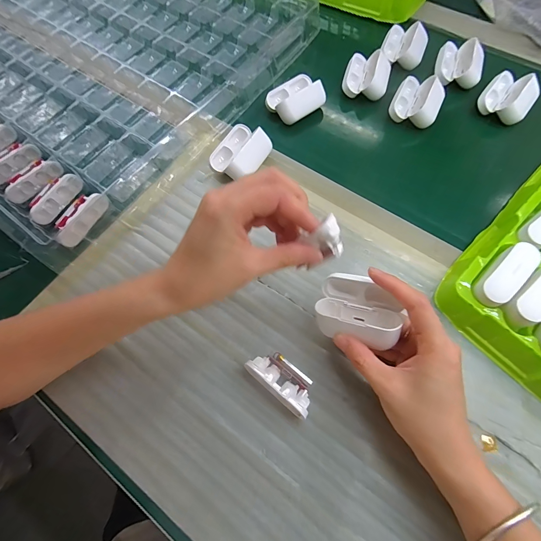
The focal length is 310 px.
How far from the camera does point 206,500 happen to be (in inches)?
9.22

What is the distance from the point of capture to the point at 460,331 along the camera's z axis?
273mm

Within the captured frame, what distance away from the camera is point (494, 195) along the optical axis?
333mm

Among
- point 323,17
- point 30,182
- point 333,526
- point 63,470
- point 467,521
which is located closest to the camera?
point 467,521

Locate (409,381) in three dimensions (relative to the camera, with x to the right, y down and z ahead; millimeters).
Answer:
(94, 76, 209)

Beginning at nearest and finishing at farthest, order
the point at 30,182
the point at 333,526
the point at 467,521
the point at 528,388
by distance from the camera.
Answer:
the point at 467,521
the point at 333,526
the point at 528,388
the point at 30,182

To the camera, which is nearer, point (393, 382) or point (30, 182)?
point (393, 382)

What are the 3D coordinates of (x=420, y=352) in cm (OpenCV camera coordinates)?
(10.3, 5.7, 21.1)

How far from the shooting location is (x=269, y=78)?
394mm

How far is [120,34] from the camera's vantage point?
0.449 m

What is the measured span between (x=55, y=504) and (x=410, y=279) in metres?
1.224

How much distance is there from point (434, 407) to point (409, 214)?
22.4 centimetres

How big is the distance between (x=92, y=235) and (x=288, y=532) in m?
0.321

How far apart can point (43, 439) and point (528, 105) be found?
142.1 centimetres

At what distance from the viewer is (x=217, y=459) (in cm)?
24.2

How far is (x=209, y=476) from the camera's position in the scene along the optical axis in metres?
0.239

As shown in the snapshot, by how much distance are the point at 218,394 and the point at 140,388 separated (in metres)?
0.068

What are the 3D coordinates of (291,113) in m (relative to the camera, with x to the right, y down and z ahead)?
(0.025, -0.188, 0.368)

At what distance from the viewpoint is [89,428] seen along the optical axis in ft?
0.864

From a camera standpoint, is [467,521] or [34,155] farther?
[34,155]

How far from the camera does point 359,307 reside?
0.248 meters

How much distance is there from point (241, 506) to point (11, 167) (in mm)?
422

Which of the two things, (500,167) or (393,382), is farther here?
(500,167)
